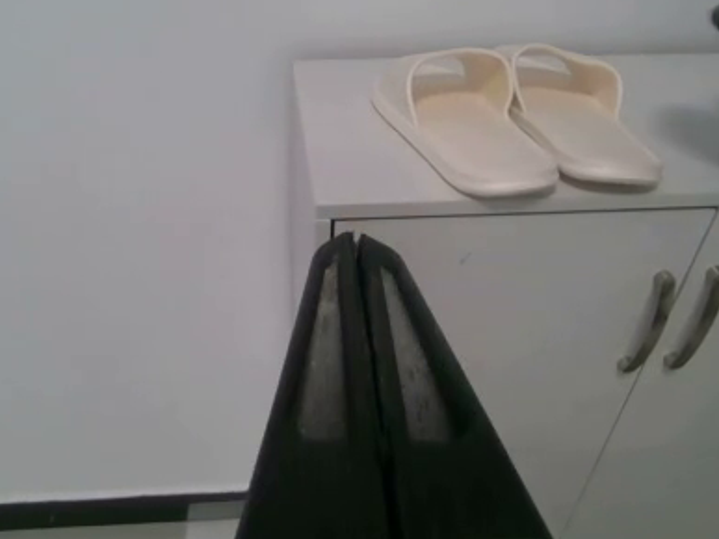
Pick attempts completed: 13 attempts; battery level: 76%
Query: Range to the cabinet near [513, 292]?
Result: 37.3 centimetres.
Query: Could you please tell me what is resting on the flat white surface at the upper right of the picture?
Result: It is a pair of cream open-toed slippers.
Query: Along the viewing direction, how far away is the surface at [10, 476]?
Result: 76.3 centimetres.
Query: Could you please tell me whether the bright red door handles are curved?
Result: The door handles are curved, but they are a metallic grey rather than bright red.
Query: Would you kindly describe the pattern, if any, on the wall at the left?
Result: Plain, with no pattern
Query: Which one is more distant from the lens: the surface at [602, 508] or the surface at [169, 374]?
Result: The surface at [169, 374].
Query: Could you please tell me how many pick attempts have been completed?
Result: 13 pick attempts have been completed.
